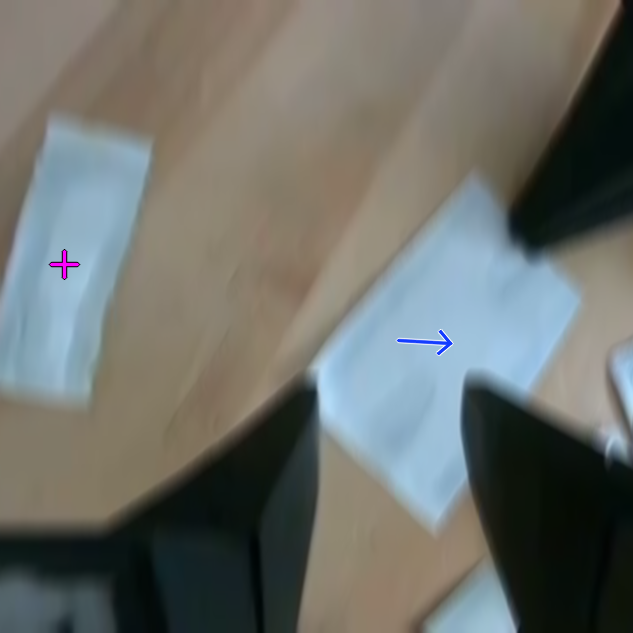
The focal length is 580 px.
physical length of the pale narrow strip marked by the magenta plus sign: 60 mm.
